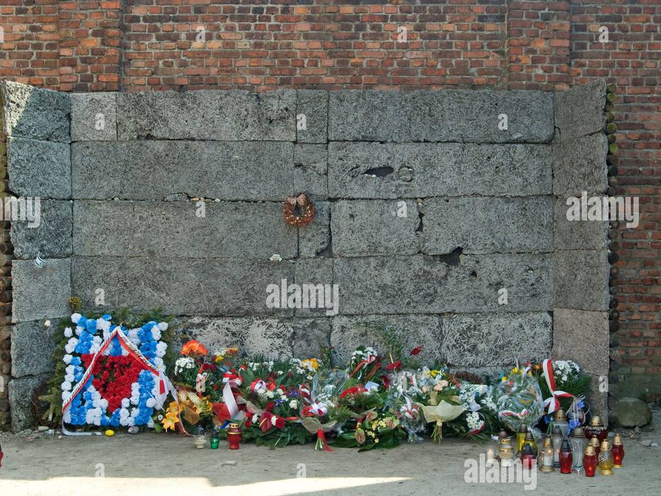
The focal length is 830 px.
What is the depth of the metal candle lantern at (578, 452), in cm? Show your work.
Edges: (575, 428), (581, 471)
True span ≈ 34.6 cm
Span in the image = √((581 - 575)² + (471 - 428)²) = 43 px
Depth = focal length × true span / span in the image = 830 × 34.6 / 43 = 667.9 cm
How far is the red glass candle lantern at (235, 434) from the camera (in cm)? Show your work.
Edges: (234, 422), (234, 449)
True span ≈ 24.3 cm
Span in the image = 449 - 422 = 27 px
Depth = focal length × true span / span in the image = 830 × 24.3 / 27 = 747.0 cm
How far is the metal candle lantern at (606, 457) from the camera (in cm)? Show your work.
Edges: (605, 439), (605, 475)
True span ≈ 28.0 cm
Span in the image = 475 - 439 = 36 px
Depth = focal length × true span / span in the image = 830 × 28.0 / 36 = 645.6 cm
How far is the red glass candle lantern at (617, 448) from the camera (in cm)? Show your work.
Edges: (615, 433), (620, 467)
True span ≈ 27.8 cm
Span in the image = √((620 - 615)² + (467 - 433)²) = 34 px
Depth = focal length × true span / span in the image = 830 × 27.8 / 34 = 678.6 cm
